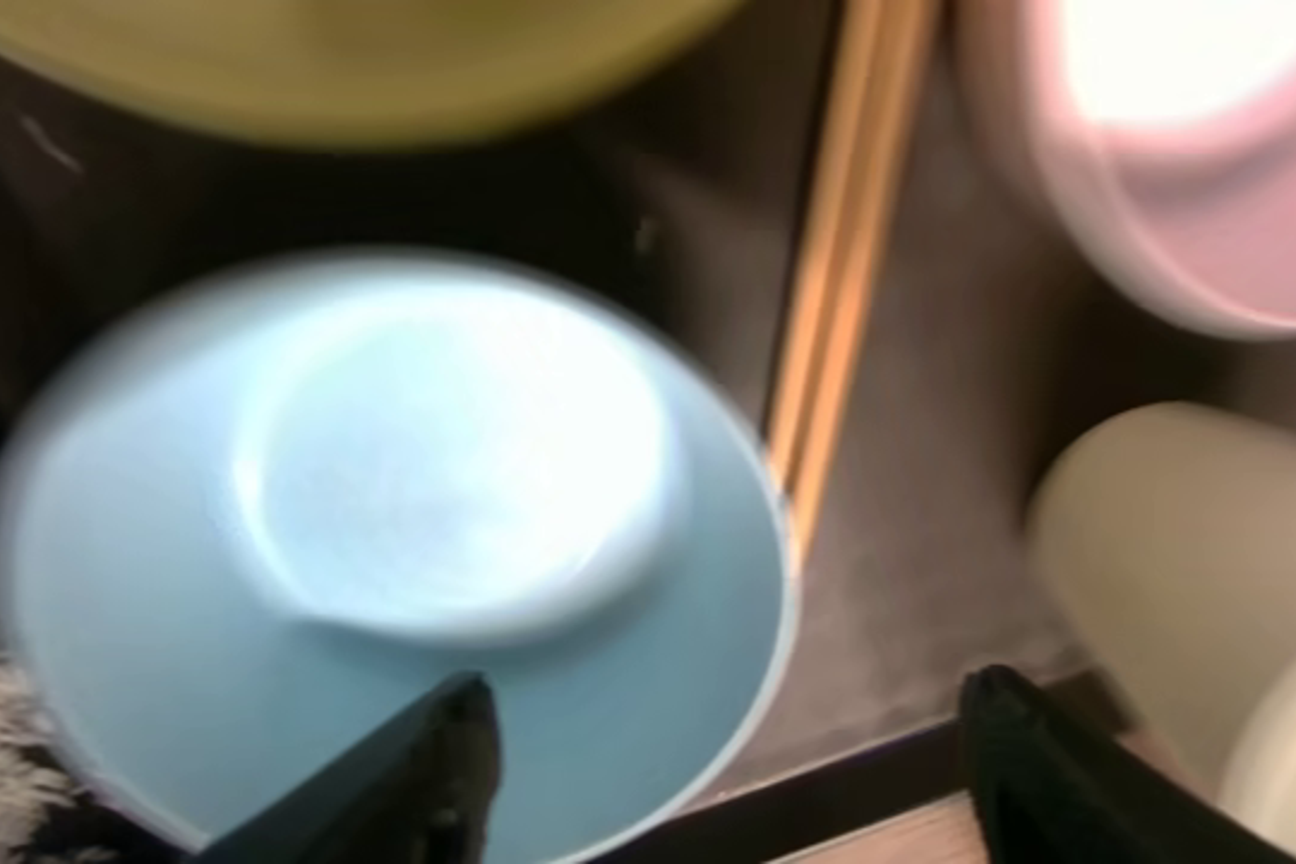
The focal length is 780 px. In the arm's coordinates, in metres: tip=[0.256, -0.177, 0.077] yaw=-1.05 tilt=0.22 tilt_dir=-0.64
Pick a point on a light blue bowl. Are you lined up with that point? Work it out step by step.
Light blue bowl: at (224, 639)
Spot straight below the gripper: (647, 461)
Error right in the image ≈ -0.085 m
Error up in the image ≈ -0.027 m
Image right, in the arm's axes = (cos(yaw), sin(yaw)) = (cos(-1.05), sin(-1.05)) = (0.498, -0.867)
Image up, in the arm's axes = (-sin(yaw), cos(yaw)) = (0.867, 0.498)
Move = error right × image right + error up × image up = -0.085 × (0.498, -0.867) + (-0.027) × (0.867, 0.498) = (-0.066, 0.060) m
Goal = tip + move = (0.256, -0.177) + (-0.066, 0.060) = (0.190, -0.117) m
Length of the move = √((-0.066)² + 0.060²) = 0.089 m
Lined up (within 0.02 m)? 0.089 ≥ 0.02, so no
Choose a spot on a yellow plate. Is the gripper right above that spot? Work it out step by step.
Yellow plate: at (337, 73)
Spot straight below the gripper: (647, 461)
Error right in the image ≈ -0.051 m
Error up in the image ≈ 0.074 m
Image right, in the arm's axes = (cos(yaw), sin(yaw)) = (cos(-1.05), sin(-1.05)) = (0.498, -0.867)
Image up, in the arm's axes = (-sin(yaw), cos(yaw)) = (0.867, 0.498)
Move = error right × image right + error up × image up = -0.051 × (0.498, -0.867) + 0.074 × (0.867, 0.498) = (0.039, 0.081) m
Goal = tip + move = (0.256, -0.177) + (0.039, 0.081) = (0.295, -0.096) m
Length of the move = √(0.039² + 0.081²) = 0.090 m
Lined up (within 0.02 m)? 0.090 ≥ 0.02, so no
